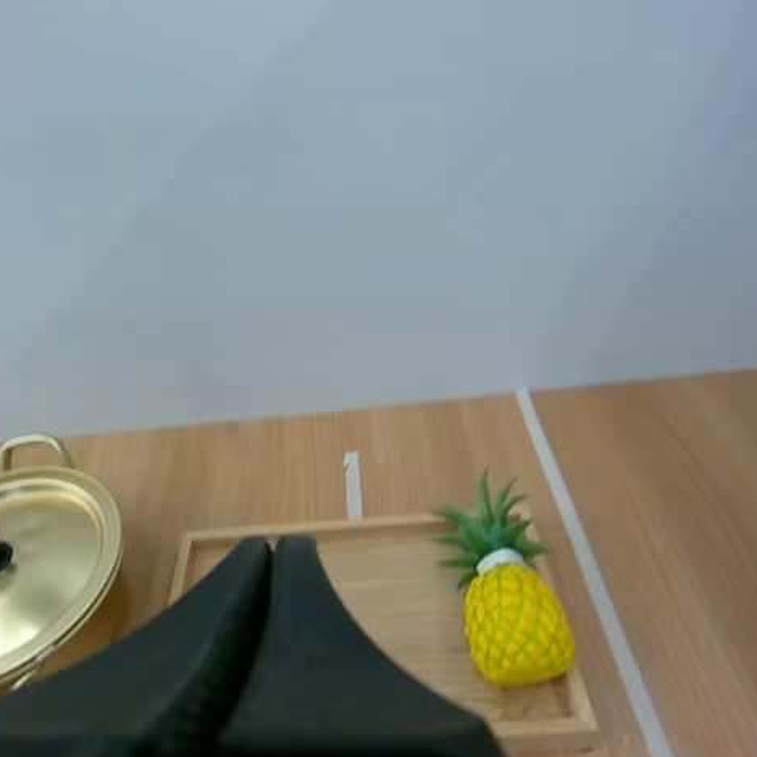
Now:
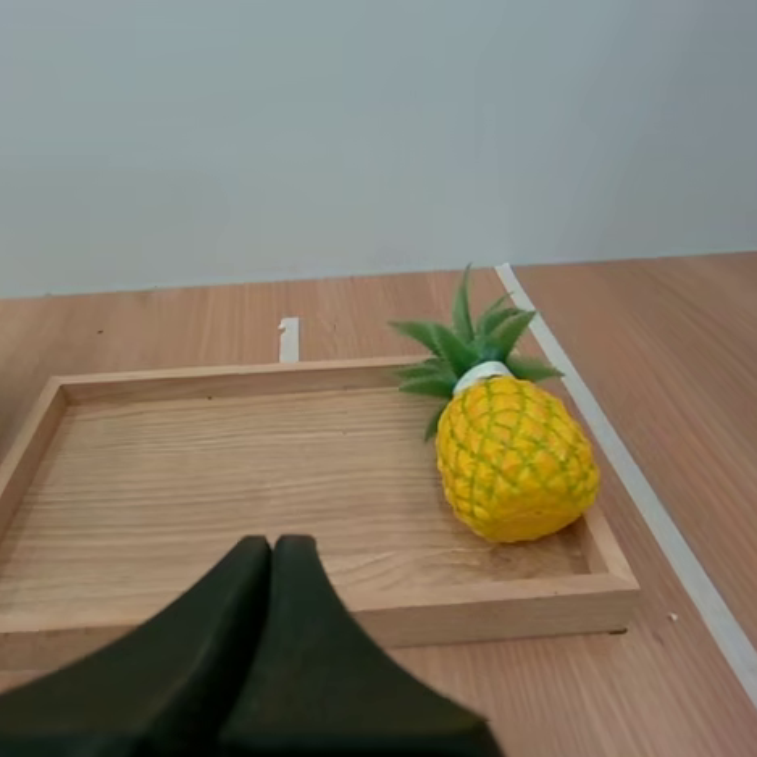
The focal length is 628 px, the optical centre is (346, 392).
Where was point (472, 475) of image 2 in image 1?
[487, 651]
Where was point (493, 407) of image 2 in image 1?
[501, 602]
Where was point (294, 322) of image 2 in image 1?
[355, 457]
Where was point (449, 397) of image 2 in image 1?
[474, 572]
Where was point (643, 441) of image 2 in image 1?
[620, 583]
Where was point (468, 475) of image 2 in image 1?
[485, 650]
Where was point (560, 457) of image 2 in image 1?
[545, 644]
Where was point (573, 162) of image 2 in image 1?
[579, 317]
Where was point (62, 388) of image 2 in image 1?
[193, 542]
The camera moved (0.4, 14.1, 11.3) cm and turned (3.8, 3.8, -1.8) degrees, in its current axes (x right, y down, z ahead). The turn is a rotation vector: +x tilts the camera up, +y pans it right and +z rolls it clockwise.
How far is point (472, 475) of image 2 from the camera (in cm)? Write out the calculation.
Match in image 1: (487, 651)
Lens distortion: small
With the camera's turn undone = (487, 651) rotated by (-3.8, -3.8, 1.8) degrees = (438, 701)
Parallax in y = 701 - 475 = 226 px
Pixels from centre = 701 - 392 = 309 px
Depth = (focal length * move down - pixels from centre * move ahead) / parallax = (628 * 14.1 - 309 * 11.3) / 226 = (8854.8 - 3491.7) / 226 = 5363.1 / 226 = 23.7 cm
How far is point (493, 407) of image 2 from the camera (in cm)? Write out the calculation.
Match in image 1: (501, 602)
Lens distortion: small
With the camera's turn undone = (501, 602) rotated by (-3.8, -3.8, 1.8) degrees = (453, 650)
Parallax in y = 650 - 407 = 243 px
Pixels from centre = 650 - 392 = 258 px
Depth = (focal length * move down - pixels from centre * move ahead) / parallax = (628 * 14.1 - 258 * 11.3) / 243 = (8854.8 - 2915.4) / 243 = 5939.4 / 243 = 24.4 cm
